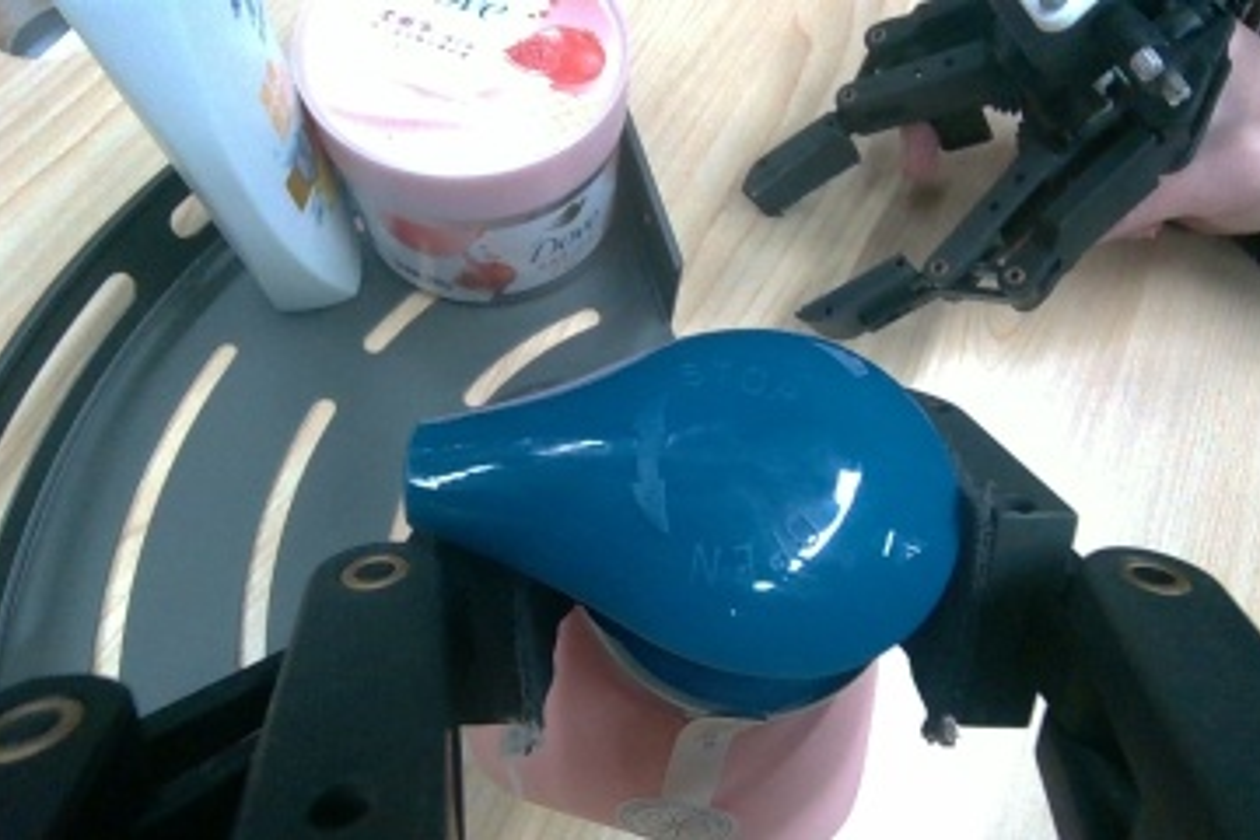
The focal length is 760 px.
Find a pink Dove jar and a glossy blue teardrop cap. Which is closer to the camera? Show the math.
Pink Dove jar: at (463, 92), depth ≈ 21.3 cm
Glossy blue teardrop cap: at (715, 488), depth ≈ 7.6 cm
Compare the depths: 7.6 < 21.3
Closer: glossy blue teardrop cap
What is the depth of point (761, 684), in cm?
8.6
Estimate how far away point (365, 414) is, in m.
0.251
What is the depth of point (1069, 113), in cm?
21.5
